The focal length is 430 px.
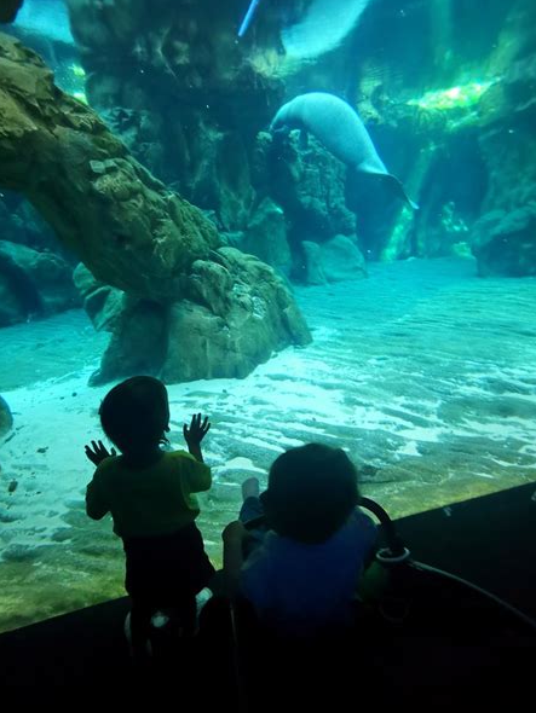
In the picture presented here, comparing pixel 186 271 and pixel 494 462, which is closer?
pixel 494 462

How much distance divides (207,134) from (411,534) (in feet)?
39.3

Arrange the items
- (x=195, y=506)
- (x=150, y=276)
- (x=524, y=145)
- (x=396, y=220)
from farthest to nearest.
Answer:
(x=396, y=220) > (x=524, y=145) > (x=150, y=276) > (x=195, y=506)

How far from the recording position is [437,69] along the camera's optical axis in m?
19.9

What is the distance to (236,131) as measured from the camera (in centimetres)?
1256

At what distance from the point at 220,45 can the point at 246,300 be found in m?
6.83

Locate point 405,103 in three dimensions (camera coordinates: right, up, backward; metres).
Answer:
(6.54, 12.03, -20.34)

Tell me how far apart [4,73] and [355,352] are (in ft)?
19.6

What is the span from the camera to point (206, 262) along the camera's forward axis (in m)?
7.06

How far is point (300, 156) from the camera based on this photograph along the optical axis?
52.9ft

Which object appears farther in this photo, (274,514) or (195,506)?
(195,506)

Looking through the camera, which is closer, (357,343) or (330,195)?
(357,343)

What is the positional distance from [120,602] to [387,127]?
2292 centimetres

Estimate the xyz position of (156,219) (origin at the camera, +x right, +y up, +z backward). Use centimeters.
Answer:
(-156, 193, -599)

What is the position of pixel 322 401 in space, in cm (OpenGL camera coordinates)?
(69, -58, -549)

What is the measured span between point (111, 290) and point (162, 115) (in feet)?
16.8

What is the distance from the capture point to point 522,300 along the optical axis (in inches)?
435

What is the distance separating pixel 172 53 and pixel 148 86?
110 centimetres

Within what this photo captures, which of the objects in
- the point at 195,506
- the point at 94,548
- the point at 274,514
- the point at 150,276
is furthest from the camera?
the point at 150,276

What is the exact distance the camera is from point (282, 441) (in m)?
4.48

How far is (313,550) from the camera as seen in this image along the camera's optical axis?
4.45 ft

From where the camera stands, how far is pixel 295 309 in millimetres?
8488

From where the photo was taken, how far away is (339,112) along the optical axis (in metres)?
13.1
